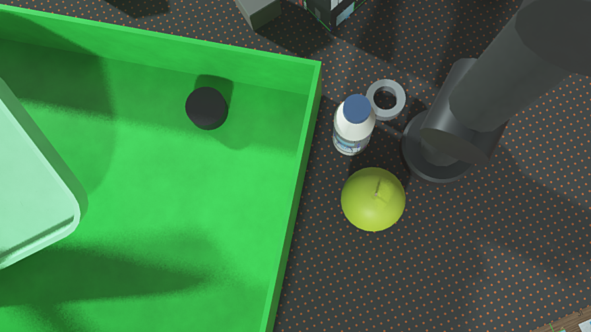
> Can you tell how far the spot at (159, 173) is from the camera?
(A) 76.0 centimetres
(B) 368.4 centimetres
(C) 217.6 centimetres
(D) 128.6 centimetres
A
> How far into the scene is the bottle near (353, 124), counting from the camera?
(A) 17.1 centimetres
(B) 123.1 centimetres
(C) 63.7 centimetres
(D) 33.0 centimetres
C
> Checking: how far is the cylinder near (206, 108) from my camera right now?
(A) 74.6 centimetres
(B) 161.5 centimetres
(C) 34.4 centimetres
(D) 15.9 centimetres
A
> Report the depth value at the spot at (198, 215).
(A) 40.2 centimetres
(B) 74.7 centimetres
B
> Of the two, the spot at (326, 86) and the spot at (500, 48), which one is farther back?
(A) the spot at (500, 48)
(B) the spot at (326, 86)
B
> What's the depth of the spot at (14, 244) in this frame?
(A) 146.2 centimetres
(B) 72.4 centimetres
B
